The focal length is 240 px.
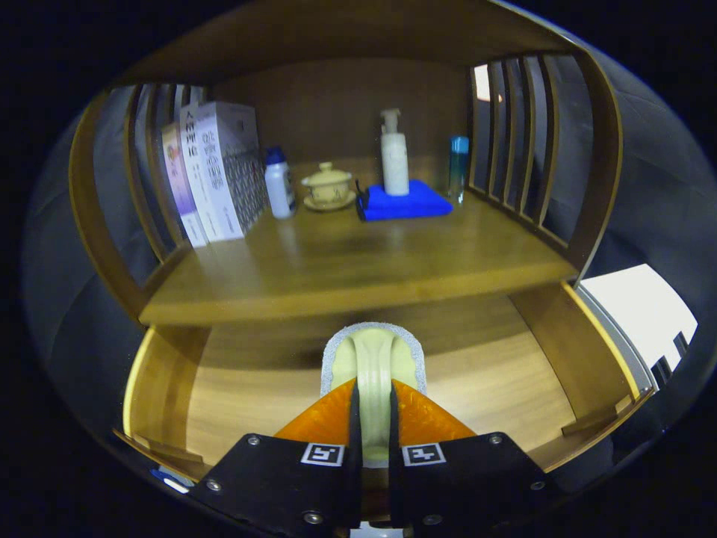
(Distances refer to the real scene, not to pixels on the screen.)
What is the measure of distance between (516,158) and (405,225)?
231 mm

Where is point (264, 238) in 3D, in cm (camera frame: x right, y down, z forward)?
(-13.6, -5.0, 33.1)

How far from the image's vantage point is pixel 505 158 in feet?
1.013

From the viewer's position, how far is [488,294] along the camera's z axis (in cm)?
20.2

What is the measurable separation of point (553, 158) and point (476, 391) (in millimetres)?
342

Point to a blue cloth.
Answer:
(405, 202)

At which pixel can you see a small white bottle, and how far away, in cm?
[278,183], 33.8 cm

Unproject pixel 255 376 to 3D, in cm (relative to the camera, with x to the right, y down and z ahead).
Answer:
(-13.0, 15.0, 25.7)

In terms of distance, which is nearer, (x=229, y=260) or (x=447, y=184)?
(x=229, y=260)

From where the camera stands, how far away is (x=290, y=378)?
255 mm

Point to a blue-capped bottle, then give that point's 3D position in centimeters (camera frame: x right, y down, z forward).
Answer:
(458, 166), at (17.2, -21.1, 37.2)

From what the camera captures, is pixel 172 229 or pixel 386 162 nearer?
pixel 172 229

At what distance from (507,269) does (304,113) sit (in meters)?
0.451

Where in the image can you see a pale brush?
(373, 351)

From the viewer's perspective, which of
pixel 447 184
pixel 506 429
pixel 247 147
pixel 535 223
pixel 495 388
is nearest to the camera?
pixel 506 429

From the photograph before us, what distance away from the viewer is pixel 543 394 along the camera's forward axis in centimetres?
18.9

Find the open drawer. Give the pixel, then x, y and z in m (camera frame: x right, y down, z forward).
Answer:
(487,388), at (0.144, 0.155, 0.217)

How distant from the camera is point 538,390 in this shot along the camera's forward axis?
0.645 feet

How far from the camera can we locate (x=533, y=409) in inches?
6.97

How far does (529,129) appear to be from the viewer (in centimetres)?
22.4

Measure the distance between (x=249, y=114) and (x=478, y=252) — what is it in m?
0.460

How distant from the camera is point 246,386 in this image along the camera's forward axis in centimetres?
24.4
